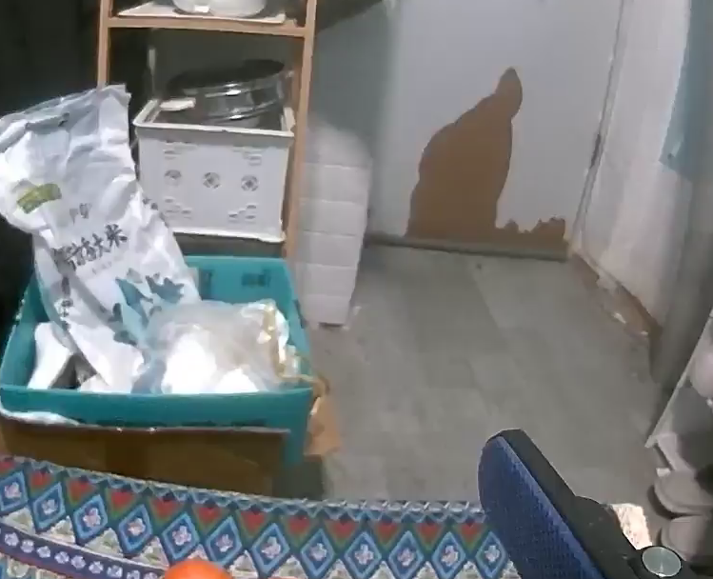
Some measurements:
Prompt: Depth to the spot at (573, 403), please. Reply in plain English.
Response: Roughly 1.275 m.

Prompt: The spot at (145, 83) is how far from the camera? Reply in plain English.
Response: Around 0.986 m.

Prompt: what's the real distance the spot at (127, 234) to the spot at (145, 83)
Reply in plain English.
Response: Roughly 0.437 m.

